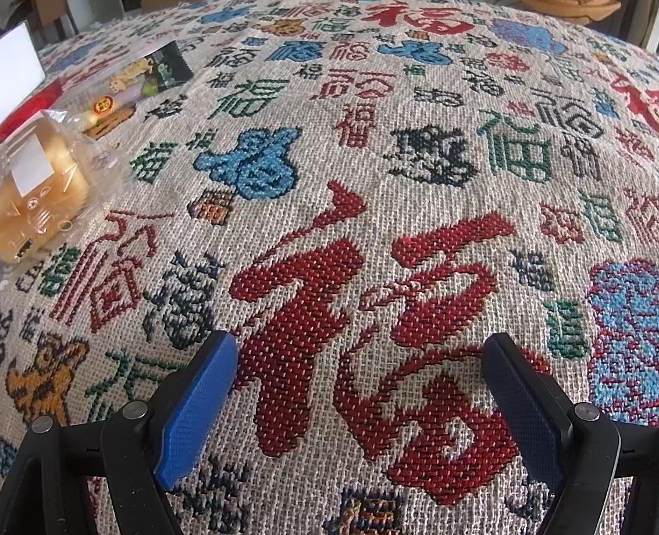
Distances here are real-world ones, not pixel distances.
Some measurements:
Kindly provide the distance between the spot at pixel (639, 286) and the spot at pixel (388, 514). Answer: Somewhere around 14.3 centimeters.
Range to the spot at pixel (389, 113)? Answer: That's 19.8 centimeters.
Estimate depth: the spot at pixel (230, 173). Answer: About 17.6 centimeters.
